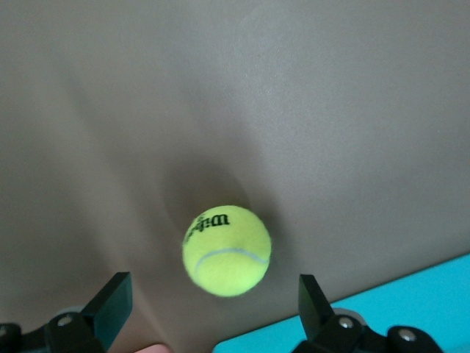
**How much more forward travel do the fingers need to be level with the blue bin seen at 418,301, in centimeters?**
5.1

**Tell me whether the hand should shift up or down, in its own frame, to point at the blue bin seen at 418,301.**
down

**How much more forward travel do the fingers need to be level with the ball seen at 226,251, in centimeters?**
2.0

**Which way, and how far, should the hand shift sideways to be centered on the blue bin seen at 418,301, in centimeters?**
right by 15.5

